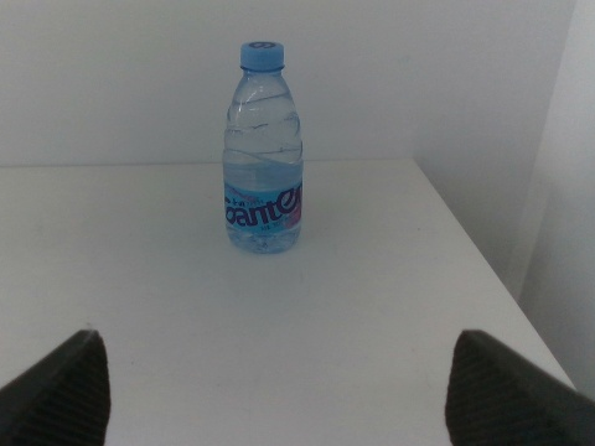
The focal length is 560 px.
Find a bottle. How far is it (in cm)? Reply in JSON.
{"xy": [262, 155], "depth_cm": 42.1}
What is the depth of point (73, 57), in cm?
57.6
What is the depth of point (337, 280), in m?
0.434
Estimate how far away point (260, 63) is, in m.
0.398
